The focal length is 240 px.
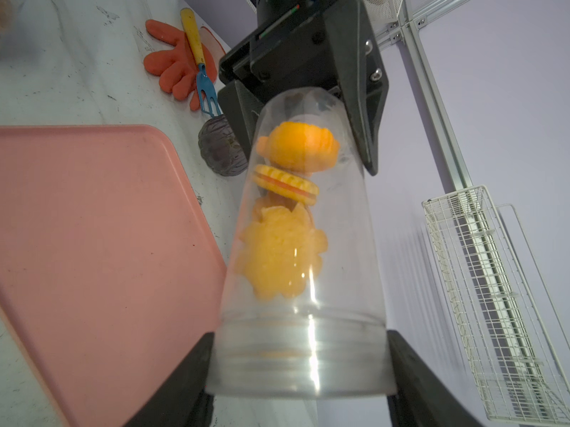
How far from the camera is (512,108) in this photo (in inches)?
17.76

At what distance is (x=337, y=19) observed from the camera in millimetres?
115

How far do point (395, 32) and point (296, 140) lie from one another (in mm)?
712

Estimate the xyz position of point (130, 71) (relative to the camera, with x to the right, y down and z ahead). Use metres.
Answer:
(-0.225, -0.194, 0.359)

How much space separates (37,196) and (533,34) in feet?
2.76

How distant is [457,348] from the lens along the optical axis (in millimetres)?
432

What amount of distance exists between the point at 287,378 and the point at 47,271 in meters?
0.28

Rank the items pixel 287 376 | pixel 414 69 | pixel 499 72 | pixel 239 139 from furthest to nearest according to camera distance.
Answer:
pixel 414 69 > pixel 499 72 > pixel 239 139 > pixel 287 376

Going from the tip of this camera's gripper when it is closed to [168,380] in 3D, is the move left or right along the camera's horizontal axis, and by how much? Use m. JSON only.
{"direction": "left", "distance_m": 0.040}

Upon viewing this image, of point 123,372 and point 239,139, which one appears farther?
point 123,372

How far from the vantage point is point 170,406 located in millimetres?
66

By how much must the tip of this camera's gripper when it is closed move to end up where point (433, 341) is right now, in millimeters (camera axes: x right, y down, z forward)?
(283, 184, 360)

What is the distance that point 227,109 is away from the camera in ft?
0.53

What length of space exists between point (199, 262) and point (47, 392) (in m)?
0.19

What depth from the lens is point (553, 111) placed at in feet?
1.36

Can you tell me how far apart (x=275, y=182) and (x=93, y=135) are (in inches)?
12.14

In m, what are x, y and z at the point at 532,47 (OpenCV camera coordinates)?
(0.504, -0.316, 0.451)

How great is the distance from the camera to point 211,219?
417 mm

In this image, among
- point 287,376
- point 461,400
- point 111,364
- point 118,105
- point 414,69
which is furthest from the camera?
point 414,69

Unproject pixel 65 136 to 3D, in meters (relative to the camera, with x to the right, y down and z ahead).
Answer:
(-0.238, -0.078, 0.273)

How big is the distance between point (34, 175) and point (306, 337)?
314 millimetres

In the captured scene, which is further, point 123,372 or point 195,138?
point 195,138

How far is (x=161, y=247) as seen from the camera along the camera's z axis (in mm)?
332

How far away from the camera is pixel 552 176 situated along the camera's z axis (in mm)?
399

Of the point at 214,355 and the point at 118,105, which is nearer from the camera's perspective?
the point at 214,355

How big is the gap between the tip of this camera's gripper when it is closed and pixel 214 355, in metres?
0.03

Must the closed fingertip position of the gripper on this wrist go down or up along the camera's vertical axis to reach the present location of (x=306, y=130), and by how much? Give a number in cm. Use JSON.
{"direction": "up", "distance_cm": 8.3}
